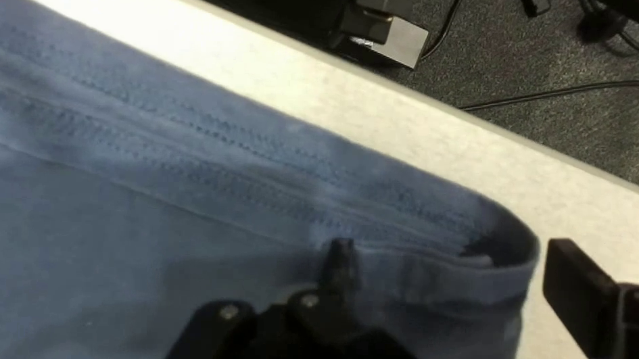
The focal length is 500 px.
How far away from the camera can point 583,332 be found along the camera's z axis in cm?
13.4

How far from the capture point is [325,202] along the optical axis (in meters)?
0.17

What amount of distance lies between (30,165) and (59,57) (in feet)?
0.11

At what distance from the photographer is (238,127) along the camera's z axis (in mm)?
166

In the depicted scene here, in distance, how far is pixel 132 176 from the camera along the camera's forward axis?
16.6 cm

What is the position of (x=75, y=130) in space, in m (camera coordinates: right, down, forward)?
(-0.076, -0.015, 0.162)

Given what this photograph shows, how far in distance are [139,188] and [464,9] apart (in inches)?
32.08

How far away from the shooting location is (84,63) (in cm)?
16.0

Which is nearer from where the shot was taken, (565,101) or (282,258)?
(282,258)

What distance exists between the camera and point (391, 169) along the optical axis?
0.17 meters

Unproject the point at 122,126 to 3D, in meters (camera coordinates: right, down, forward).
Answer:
(-0.062, -0.017, 0.163)

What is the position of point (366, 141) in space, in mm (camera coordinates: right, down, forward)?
(16, -13, 170)

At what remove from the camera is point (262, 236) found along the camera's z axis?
0.568ft

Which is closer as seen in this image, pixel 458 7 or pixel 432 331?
pixel 432 331

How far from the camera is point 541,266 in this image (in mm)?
182

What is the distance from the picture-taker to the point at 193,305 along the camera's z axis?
0.17 metres

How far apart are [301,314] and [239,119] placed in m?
0.08

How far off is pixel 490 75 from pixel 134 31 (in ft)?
2.70

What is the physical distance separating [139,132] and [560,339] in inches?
6.89

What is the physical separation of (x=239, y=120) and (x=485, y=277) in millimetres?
97

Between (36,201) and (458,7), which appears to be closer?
(36,201)
